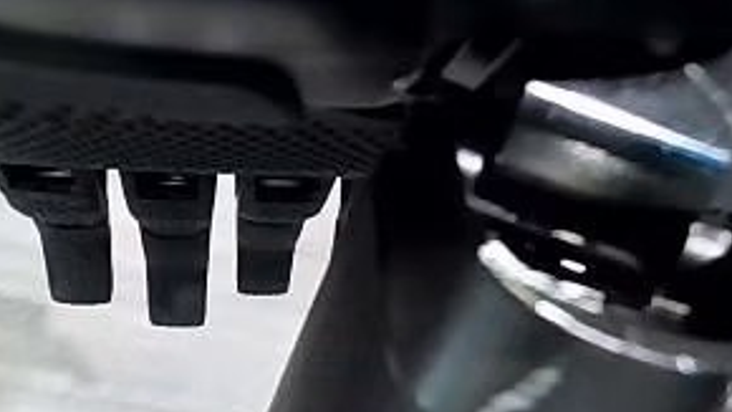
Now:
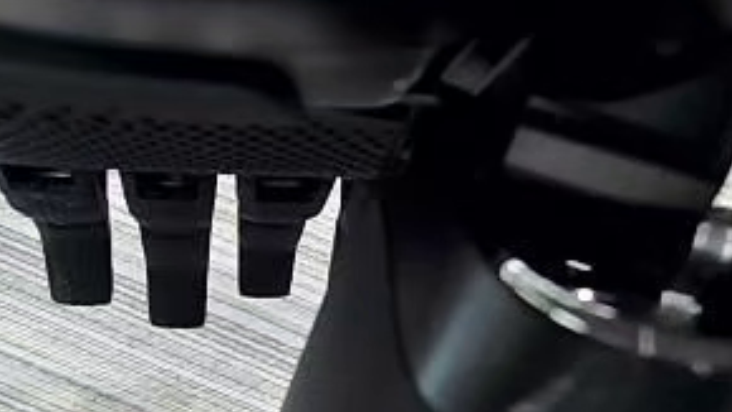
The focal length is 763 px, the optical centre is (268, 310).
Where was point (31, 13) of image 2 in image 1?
on the gripper
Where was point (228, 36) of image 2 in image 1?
on the gripper
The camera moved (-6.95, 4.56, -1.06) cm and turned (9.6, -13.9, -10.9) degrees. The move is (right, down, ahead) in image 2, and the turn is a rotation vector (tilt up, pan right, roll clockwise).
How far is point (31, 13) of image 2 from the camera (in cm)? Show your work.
Match in image 1: it moves with the camera, so can't triangulate
Estimated depth ≈ 5.8 cm
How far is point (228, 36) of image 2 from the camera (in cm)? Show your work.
Match in image 1: it moves with the camera, so can't triangulate
Estimated depth ≈ 6.1 cm
